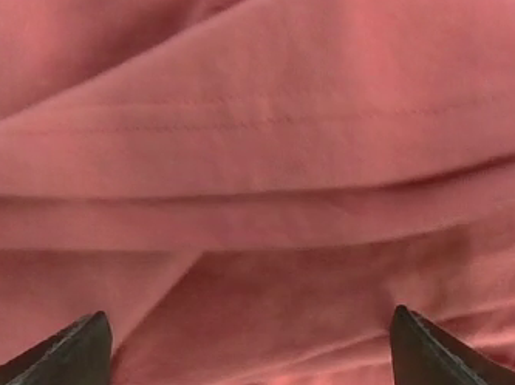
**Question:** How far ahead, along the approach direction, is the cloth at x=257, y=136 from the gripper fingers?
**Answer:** 1.3 in

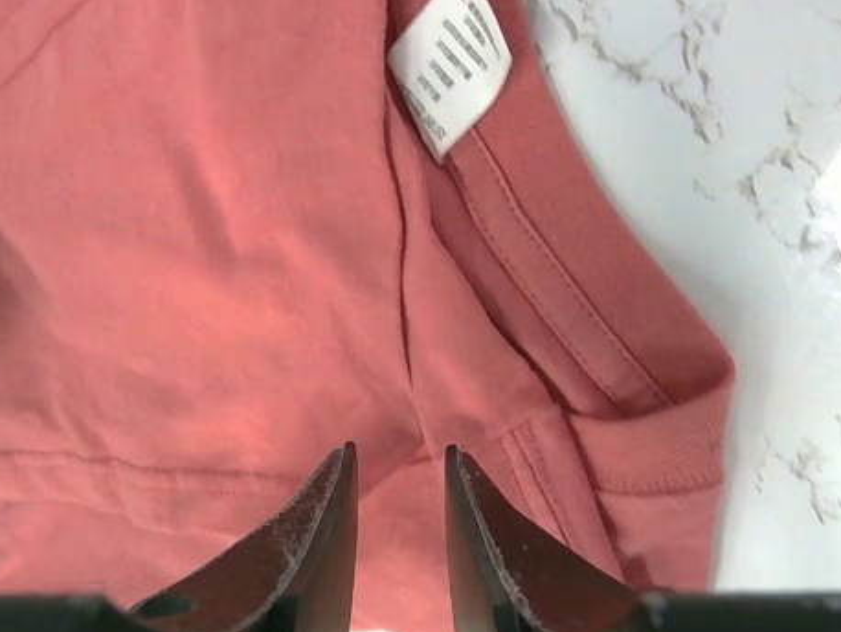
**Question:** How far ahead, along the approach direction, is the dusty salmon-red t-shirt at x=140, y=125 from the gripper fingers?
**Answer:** 4.1 in

